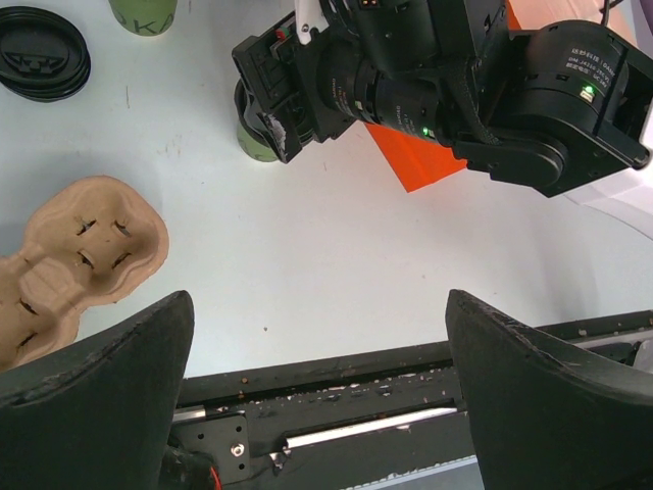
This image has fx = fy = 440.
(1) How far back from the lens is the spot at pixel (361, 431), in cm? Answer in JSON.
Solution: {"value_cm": 53.2}
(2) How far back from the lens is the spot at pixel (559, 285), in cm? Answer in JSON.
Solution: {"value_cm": 66.8}
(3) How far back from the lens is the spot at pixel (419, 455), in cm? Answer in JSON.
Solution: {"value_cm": 55.3}
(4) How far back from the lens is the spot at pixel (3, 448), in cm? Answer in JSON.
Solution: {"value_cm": 6.0}
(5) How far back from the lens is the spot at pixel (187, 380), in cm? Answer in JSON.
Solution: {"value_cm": 47.9}
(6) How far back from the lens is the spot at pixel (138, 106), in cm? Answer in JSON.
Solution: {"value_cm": 48.8}
